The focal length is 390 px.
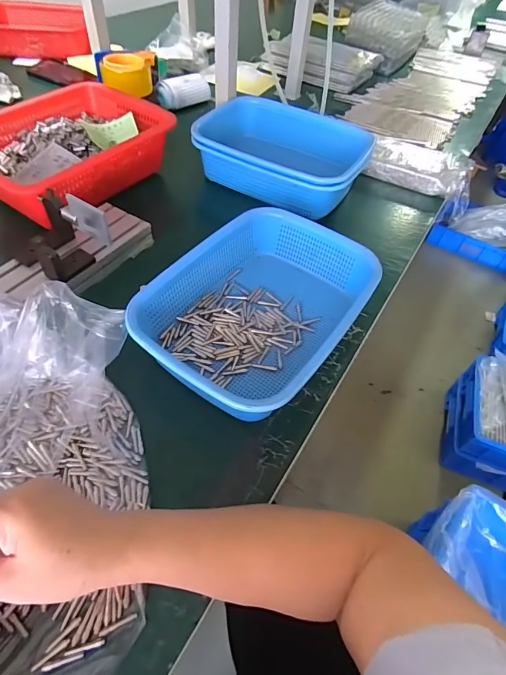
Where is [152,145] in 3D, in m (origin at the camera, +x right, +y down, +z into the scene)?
(-0.167, -0.318, 0.640)

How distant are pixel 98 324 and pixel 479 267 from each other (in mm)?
1796

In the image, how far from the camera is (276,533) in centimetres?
31.8

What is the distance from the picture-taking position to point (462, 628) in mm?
218

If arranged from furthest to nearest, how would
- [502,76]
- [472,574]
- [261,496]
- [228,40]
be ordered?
[502,76] > [472,574] > [228,40] > [261,496]

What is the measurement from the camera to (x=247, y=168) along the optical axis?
25.03 inches

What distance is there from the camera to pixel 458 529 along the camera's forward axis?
79.5 cm

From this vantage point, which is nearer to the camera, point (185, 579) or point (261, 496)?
point (185, 579)

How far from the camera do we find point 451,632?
0.709ft

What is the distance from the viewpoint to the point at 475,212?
180.3 centimetres

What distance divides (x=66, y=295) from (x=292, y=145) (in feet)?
1.674

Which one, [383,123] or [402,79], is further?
[402,79]

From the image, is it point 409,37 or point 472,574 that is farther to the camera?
point 409,37

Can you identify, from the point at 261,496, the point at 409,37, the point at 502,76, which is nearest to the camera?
the point at 261,496

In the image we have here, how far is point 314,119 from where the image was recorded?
709 millimetres

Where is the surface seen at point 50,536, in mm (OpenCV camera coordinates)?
(-130, 128, 252)

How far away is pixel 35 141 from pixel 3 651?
660 millimetres

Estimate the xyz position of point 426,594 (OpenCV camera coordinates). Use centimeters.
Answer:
(11.5, 17.0, 26.3)

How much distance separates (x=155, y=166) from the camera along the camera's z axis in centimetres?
67.2

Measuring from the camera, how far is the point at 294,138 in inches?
28.01

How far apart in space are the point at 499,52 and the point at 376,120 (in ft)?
2.870

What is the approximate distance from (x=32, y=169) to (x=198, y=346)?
389mm

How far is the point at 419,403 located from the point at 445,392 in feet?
0.366
